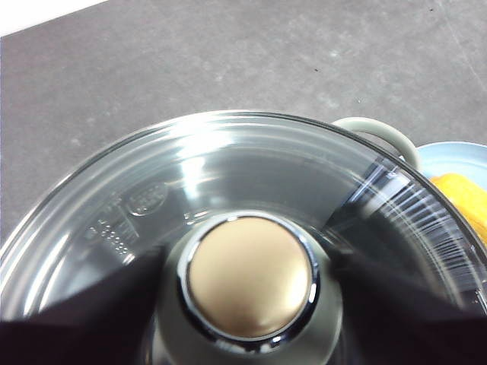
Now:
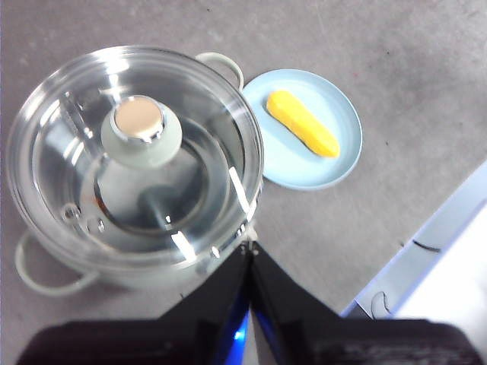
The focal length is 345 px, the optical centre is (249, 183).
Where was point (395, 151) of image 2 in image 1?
out of view
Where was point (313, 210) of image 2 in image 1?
out of view
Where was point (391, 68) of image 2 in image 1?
out of view
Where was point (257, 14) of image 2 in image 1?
[383, 71]
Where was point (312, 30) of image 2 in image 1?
[467, 88]
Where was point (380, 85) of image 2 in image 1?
out of view
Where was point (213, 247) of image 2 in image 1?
out of view
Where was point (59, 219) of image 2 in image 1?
out of view
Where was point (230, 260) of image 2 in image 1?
on the gripper
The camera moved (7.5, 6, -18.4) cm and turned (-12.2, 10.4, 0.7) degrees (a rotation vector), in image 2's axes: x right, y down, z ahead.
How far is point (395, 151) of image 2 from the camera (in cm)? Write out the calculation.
Match in image 1: out of view, so can't triangulate
Depth: about 55.9 cm
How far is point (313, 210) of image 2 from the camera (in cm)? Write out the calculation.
Match in image 1: out of view, so can't triangulate
Depth: about 50.2 cm
